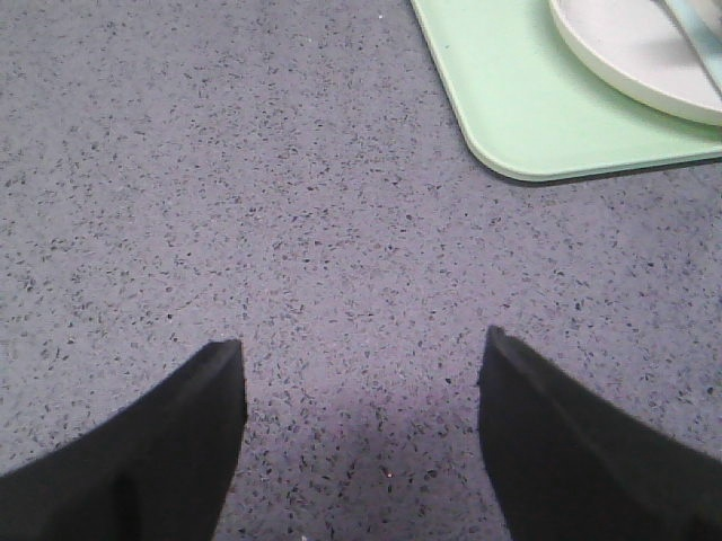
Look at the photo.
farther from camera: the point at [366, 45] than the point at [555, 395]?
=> yes
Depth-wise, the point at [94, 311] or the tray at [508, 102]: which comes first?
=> point at [94, 311]
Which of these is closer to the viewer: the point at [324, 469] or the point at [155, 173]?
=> point at [324, 469]
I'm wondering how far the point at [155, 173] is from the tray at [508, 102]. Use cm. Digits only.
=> 20.2
